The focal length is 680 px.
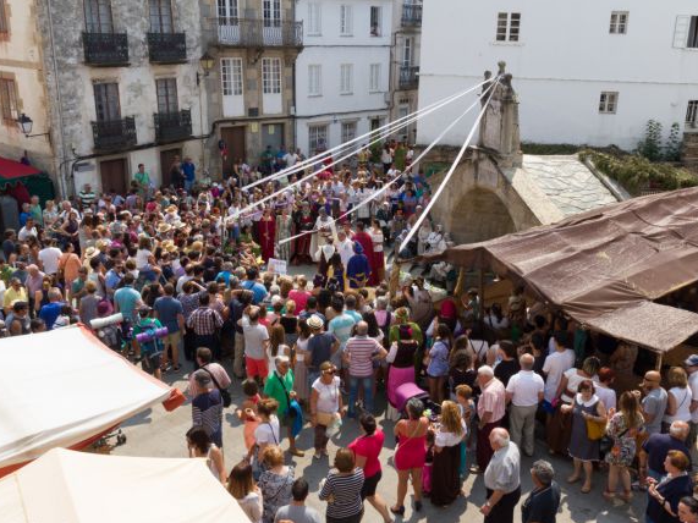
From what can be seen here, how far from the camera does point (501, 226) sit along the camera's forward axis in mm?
16915

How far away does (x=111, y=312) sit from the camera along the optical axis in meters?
10.8

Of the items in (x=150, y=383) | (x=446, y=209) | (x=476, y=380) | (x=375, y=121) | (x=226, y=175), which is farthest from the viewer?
(x=375, y=121)

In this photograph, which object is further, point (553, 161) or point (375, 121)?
point (375, 121)

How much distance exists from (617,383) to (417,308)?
3158 millimetres

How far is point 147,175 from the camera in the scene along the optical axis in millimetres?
22310

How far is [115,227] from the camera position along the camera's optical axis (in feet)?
48.0

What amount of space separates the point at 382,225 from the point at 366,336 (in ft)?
31.1

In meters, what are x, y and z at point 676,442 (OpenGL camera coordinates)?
(3.36, -1.86, -6.93)

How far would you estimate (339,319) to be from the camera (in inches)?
381

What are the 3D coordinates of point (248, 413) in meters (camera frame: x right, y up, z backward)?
(-1.07, -1.63, -7.25)

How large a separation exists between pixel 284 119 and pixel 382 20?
8.02m

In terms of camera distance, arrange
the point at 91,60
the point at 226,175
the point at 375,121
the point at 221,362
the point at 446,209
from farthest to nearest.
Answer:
the point at 375,121 > the point at 226,175 > the point at 91,60 > the point at 446,209 > the point at 221,362

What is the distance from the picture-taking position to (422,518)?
24.7ft

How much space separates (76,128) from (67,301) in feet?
33.8

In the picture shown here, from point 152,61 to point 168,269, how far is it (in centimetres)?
1278

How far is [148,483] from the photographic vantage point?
17.3 feet

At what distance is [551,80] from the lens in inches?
1003

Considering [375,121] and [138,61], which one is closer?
[138,61]

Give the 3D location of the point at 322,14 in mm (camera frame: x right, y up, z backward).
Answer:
(-1169, 10771, -29823)

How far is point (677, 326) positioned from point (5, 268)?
11.1m

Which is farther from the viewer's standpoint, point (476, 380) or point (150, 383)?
point (476, 380)

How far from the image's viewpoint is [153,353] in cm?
1039
